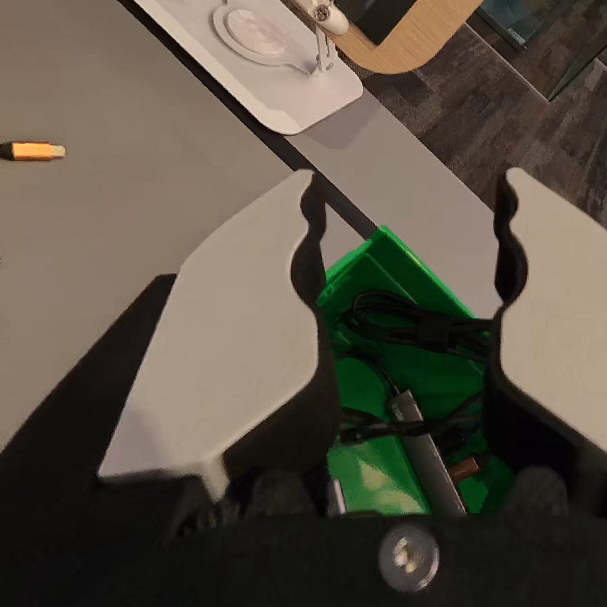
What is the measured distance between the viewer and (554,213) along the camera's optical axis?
0.10 metres

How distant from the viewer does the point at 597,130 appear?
8.302 ft

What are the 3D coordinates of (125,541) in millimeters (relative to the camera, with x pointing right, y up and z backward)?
(-18, -24, -67)

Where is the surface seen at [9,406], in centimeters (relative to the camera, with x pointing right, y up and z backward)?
(-14.2, -4.4, -31.5)

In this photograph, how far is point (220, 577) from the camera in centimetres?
5.8

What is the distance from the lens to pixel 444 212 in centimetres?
51.9

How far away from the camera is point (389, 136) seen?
0.54m

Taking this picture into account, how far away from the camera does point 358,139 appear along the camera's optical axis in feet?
1.69

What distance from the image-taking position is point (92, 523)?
0.07 meters

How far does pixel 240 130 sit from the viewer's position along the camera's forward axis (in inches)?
17.84

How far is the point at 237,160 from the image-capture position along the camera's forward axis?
1.439 ft
